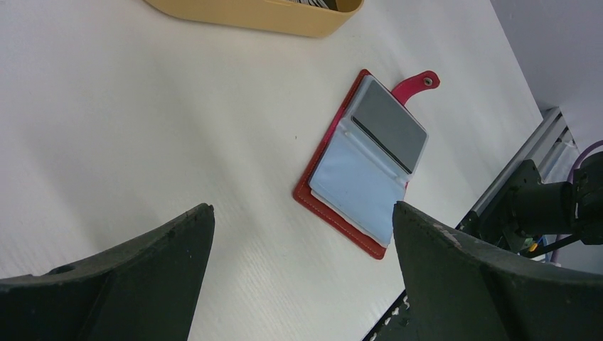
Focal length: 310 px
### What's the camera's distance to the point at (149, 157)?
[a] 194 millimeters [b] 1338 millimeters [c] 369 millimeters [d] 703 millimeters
[a]

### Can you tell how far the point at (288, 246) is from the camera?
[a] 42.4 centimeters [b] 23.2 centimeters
[b]

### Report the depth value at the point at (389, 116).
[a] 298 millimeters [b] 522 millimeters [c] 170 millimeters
[a]

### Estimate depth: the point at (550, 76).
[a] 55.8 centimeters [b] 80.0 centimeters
[a]

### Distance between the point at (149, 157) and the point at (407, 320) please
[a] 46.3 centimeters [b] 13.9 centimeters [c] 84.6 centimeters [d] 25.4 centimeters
[d]

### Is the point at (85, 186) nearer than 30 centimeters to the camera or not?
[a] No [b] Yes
[b]

